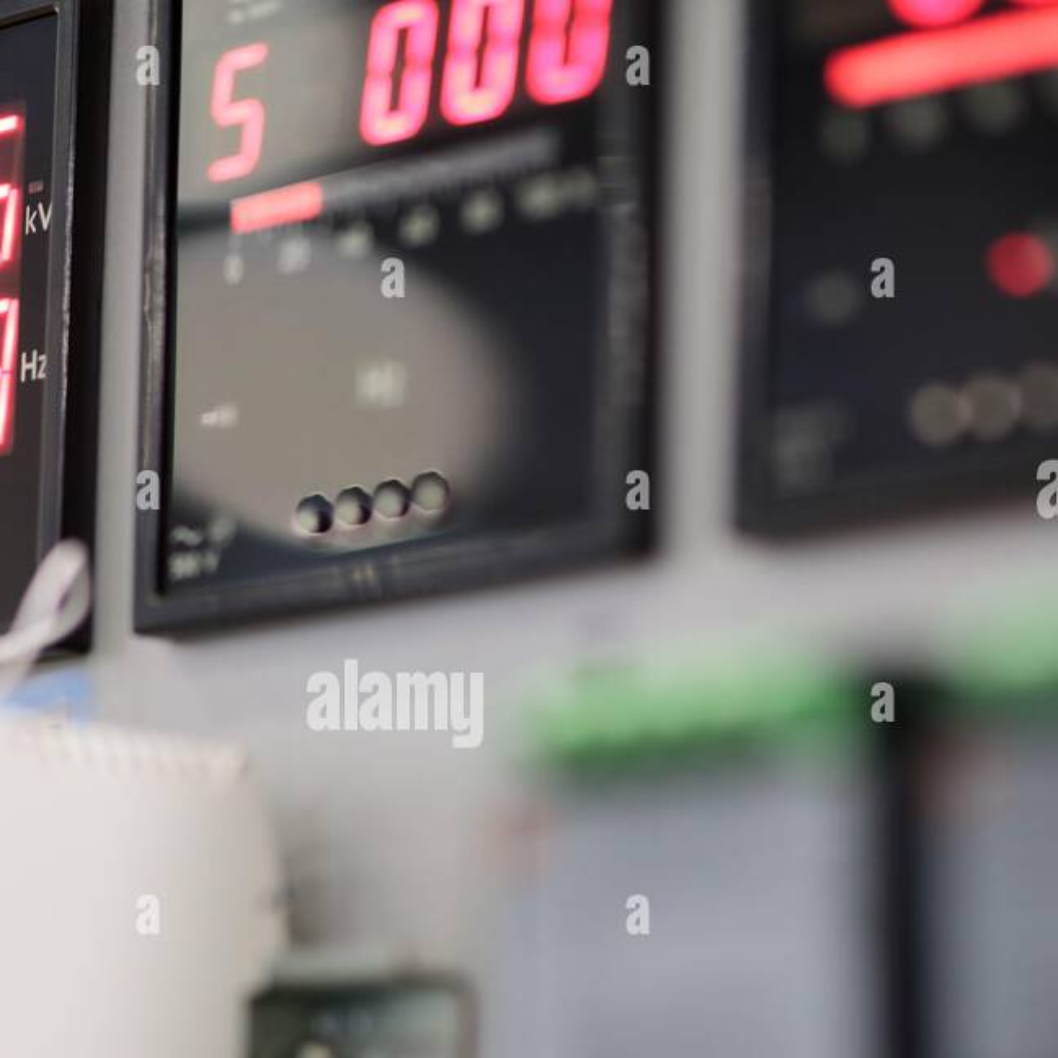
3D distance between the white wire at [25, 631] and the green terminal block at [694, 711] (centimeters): 12.1
